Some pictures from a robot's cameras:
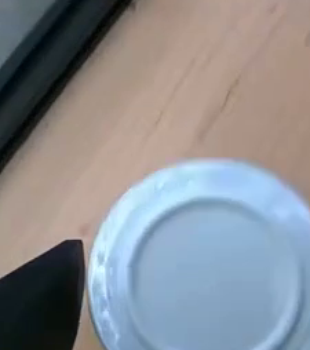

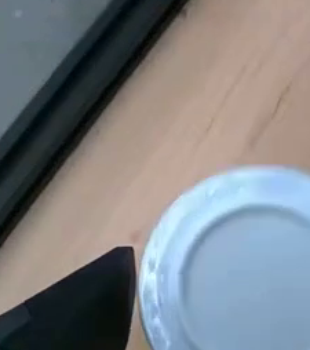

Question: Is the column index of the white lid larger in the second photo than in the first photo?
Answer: yes

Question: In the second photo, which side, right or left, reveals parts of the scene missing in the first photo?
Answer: left

